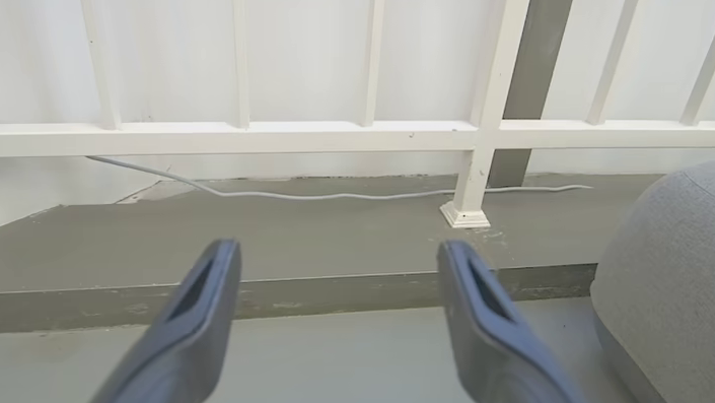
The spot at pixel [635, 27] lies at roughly 789 mm from the camera.
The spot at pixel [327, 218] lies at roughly 890 mm from the camera.
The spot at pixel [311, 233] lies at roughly 846 mm from the camera.
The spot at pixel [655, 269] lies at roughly 577 mm from the camera.
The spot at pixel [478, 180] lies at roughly 872 mm from the camera.
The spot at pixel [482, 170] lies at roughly 862 mm from the camera.
